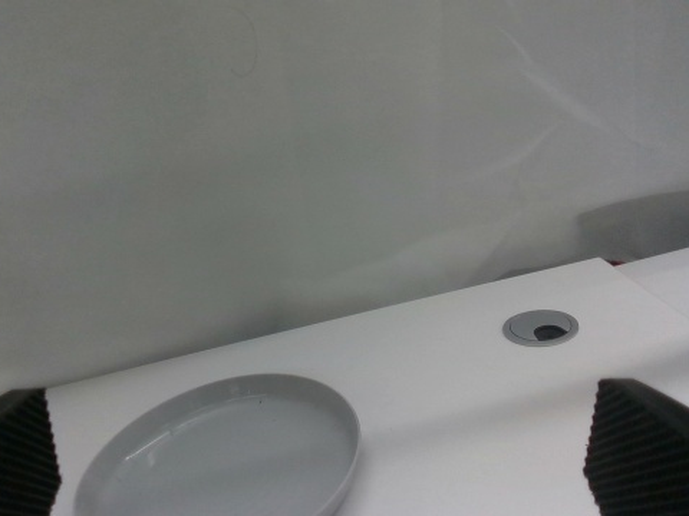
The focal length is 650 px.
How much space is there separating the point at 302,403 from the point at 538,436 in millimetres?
166

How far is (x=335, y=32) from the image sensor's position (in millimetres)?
552

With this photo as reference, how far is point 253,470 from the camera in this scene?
1.395ft

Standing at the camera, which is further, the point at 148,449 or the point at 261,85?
the point at 261,85

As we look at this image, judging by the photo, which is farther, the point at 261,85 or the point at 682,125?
the point at 682,125

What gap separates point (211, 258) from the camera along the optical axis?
596 millimetres

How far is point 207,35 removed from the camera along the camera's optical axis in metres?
0.529

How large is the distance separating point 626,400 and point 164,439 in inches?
16.74

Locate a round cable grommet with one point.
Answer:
(541, 328)

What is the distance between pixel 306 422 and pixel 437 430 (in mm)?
93

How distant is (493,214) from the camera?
0.652m

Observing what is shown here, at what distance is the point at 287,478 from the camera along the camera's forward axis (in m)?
0.411

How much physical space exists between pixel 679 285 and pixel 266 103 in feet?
1.297

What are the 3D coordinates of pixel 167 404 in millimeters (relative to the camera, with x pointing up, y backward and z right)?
(-113, -491, -136)

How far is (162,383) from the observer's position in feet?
1.877

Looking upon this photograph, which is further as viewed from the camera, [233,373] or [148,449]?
[233,373]

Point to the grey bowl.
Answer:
(223, 445)

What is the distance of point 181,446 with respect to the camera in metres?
0.465

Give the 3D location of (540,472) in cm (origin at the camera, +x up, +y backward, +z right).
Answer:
(-12.3, -38.4, 11.2)
